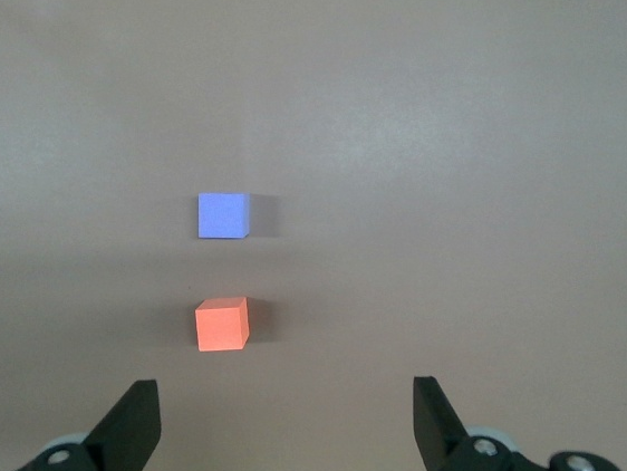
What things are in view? A blue block, an orange block and two dark gripper fingers are in view, over a plain grey surface.
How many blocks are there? There are two blocks.
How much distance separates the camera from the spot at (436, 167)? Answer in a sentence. The spot at (436, 167) sits about 63.2 cm away.
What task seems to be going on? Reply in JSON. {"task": "picking up or stacking blocks"}
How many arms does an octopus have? Eight arms
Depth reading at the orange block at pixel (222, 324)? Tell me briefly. About 60.2 cm.
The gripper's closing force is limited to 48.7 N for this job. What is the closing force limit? 48.7 N
